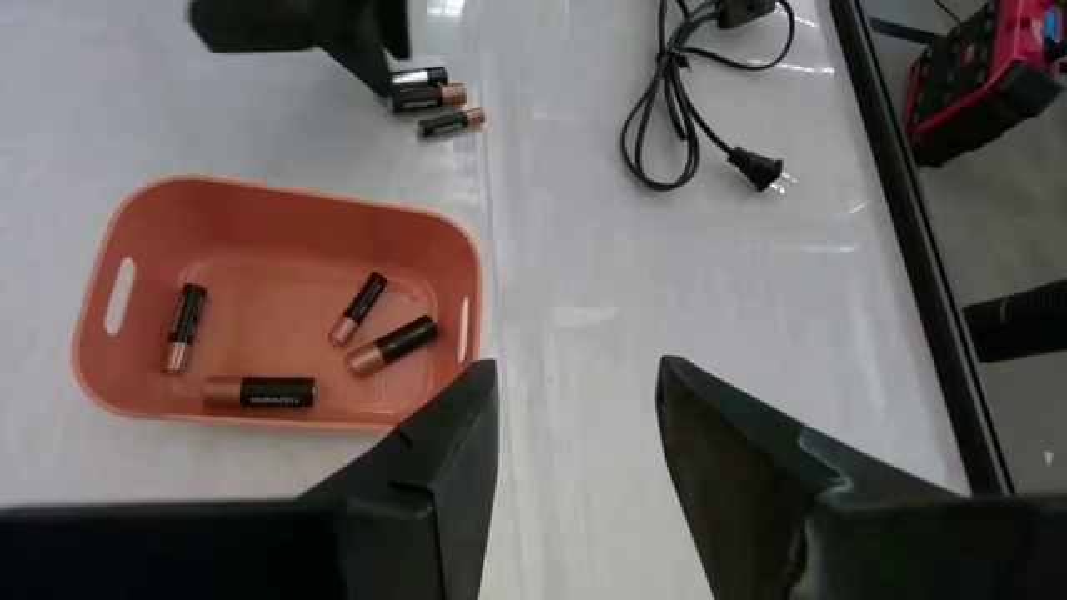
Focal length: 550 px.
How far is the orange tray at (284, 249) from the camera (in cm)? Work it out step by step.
Actual size ≈ 11.0 cm
Opposite edges: (270, 424), (287, 190)
Size in the image = √((287 − 270)² + (424 − 190)²) = 235 px
Depth = focal length × actual size / size in the image = 550 × 11.0 / 235 = 25.7 cm
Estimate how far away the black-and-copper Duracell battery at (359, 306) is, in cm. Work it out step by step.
Actual size ≈ 4.2 cm
Opposite edges: (333, 343), (382, 275)
Size in the image = √((382 − 333)² + (343 − 275)²) = 84 px
Depth = focal length × actual size / size in the image = 550 × 4.2 / 84 = 27.5 cm
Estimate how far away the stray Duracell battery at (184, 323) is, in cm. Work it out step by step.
Actual size ≈ 4.3 cm
Opposite edges: (170, 373), (195, 285)
Size in the image = √((195 − 170)² + (373 − 285)²) = 91 px
Depth = focal length × actual size / size in the image = 550 × 4.3 / 91 = 26.0 cm
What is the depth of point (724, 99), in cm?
42.9
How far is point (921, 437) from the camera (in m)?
0.381
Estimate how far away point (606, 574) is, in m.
0.289
